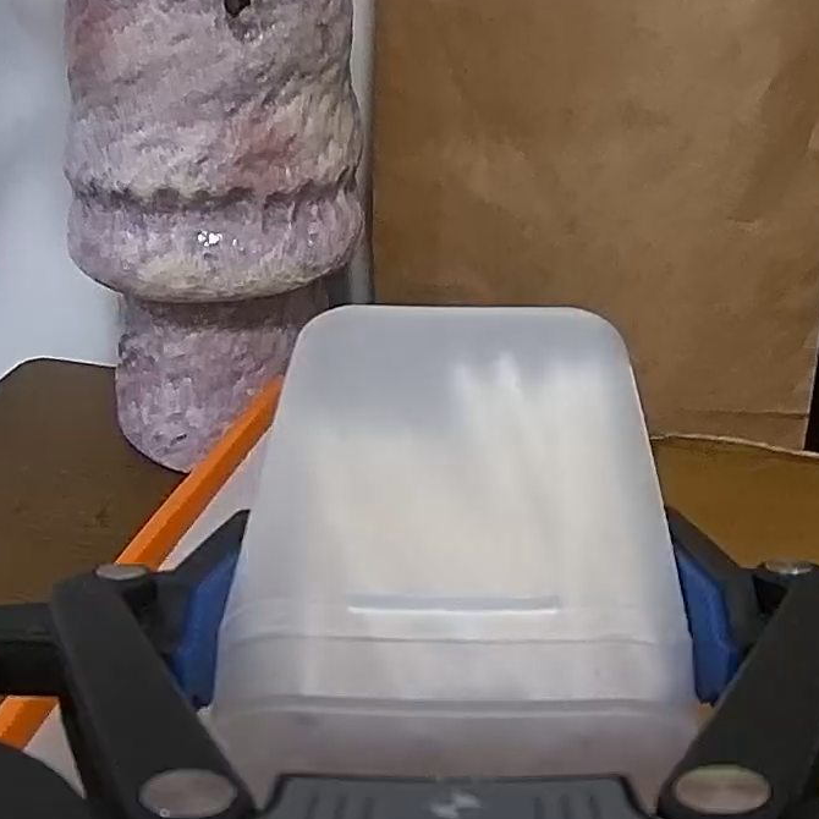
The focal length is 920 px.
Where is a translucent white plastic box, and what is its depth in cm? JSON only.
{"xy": [452, 593], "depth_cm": 11.1}
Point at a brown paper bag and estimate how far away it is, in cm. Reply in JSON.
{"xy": [609, 80], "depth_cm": 36.9}
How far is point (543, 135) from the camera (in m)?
0.382
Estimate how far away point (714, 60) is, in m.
0.357
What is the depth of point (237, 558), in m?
0.118
